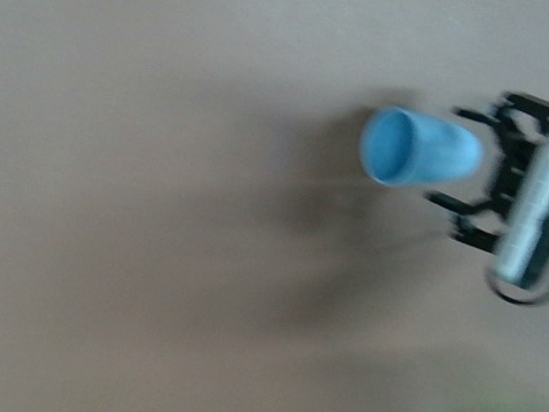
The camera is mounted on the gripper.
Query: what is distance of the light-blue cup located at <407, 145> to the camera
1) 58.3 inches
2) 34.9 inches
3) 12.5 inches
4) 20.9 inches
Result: 4
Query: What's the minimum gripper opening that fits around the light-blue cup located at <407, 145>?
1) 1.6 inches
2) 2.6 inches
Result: 2
